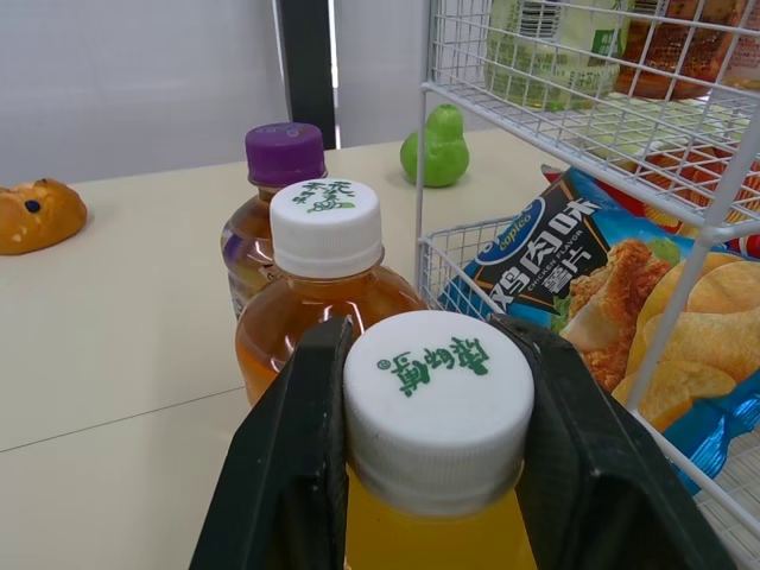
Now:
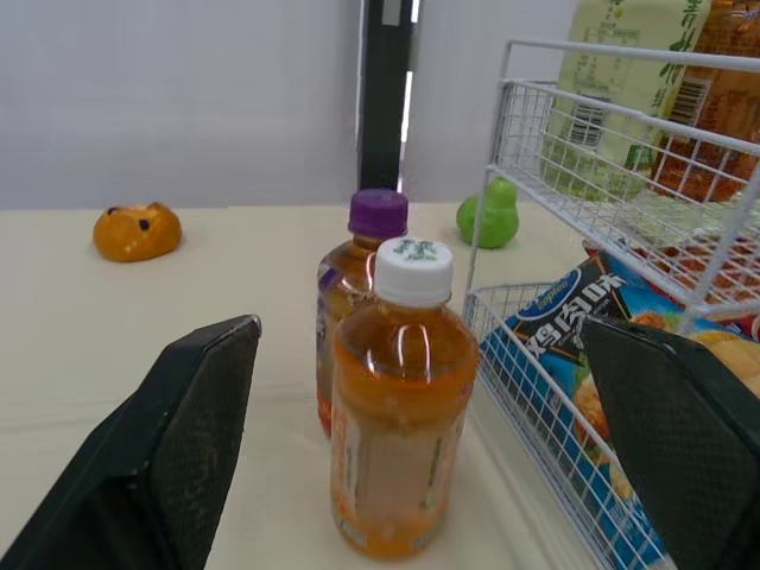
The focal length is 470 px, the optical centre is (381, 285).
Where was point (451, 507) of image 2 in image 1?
hidden
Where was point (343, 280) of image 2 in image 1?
[255, 248]
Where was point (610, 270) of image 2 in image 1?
[579, 195]
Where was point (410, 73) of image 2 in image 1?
[332, 1]
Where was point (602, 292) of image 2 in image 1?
[573, 222]
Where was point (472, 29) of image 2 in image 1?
out of view
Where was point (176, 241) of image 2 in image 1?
[80, 221]
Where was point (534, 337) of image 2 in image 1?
[499, 285]
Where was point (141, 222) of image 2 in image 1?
[29, 204]
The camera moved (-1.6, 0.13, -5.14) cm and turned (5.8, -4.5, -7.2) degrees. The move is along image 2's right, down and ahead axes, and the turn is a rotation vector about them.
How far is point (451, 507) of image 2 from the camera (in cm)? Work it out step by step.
In image 1: hidden, so can't triangulate
Estimated depth ≈ 26.2 cm
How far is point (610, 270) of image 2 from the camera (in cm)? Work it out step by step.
In image 1: (579, 195)
Lens distortion: small
Corrected for the turn = (579, 195) rotated by (-5.8, 4.5, 7.2) degrees = (628, 269)
Shift in x = 628 − 610 = 18 px
Pixels from centre = 628 − 381 = 247 px
Depth = (focal length × move right − pixels from centre × move ahead) ÷ shift = (470 × (-1.6) − 247 × (-5.14)) ÷ 18 = (-752 − (-1269.58)) ÷ 18 = 517.58 ÷ 18 = 28.8 cm
